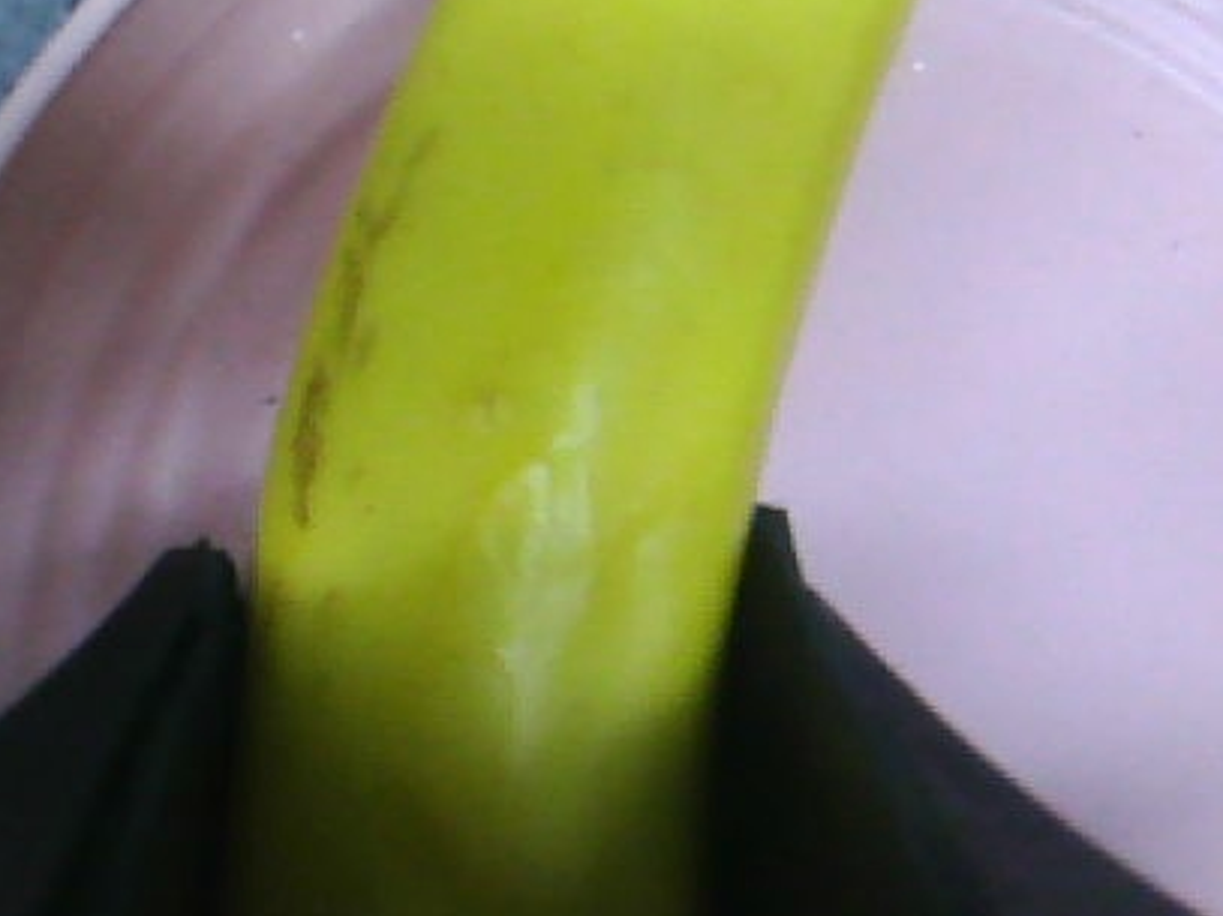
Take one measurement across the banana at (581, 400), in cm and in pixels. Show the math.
True span ≈ 3.7 cm
Endpoints: (305, 341), (764, 440)
Span in pixels = √((764 - 305)² + (440 - 341)²) = 470 px
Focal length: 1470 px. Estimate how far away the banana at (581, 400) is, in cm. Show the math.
Distance from the camera = focal length · true span / span in pixels = 1470 · 3.7 / 470 = 11.6 cm
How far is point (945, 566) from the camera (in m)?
0.16
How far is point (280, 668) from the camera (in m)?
0.11
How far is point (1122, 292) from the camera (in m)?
0.17
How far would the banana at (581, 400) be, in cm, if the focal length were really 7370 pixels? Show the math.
Distance from the camera = focal length · true span / span in pixels = 7370 · 3.7 / 470 = 58.0 cm
